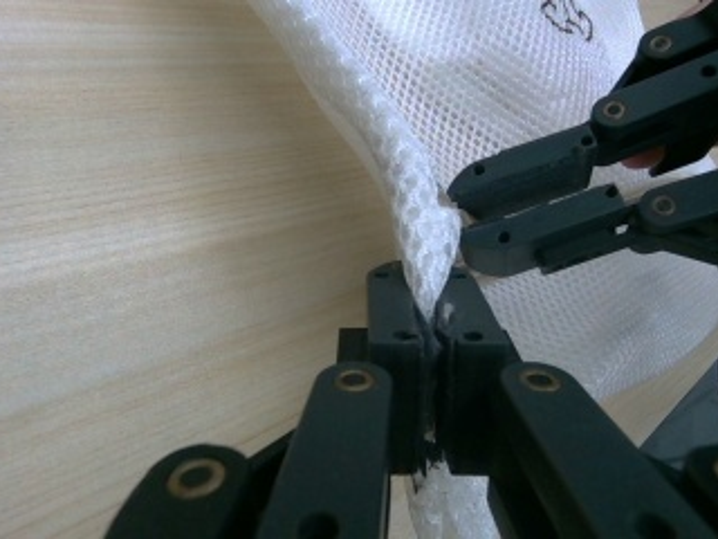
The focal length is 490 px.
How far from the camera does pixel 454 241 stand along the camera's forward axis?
4.13 inches

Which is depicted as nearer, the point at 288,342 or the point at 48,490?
the point at 48,490

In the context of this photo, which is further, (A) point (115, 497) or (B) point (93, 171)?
(B) point (93, 171)

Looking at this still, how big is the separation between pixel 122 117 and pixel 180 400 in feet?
0.27

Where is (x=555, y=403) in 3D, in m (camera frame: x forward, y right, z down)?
(0.063, 0.026, 0.018)

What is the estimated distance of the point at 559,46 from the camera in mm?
211

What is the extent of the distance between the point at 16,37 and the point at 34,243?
0.198 ft

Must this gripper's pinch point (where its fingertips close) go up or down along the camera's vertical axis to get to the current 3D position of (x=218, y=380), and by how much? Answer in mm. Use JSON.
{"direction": "down", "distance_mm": 22}

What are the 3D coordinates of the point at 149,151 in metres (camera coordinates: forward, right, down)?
(0.143, -0.061, -0.034)

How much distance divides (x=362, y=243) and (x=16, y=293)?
0.10 meters

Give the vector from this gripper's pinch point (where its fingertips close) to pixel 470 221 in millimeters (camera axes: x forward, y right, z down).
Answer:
(27, 18, -21)

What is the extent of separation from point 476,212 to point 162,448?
10.2 cm

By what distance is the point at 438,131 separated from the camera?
0.653 feet

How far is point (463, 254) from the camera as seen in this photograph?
13.0 cm

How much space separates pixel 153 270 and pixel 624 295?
0.18 meters

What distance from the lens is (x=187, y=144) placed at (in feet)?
0.49

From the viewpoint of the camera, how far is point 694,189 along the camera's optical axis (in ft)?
0.36

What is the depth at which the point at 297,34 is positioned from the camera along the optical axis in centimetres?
13.0

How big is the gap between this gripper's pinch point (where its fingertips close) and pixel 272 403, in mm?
54

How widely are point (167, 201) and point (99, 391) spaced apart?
55 mm

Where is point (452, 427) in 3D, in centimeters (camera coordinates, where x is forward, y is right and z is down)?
(7.8, 1.5, 2.6)

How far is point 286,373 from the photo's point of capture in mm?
142

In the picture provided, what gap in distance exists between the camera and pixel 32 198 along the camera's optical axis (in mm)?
124

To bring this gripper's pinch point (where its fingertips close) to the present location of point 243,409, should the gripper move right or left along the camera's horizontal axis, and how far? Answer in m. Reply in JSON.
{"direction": "left", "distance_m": 0.045}
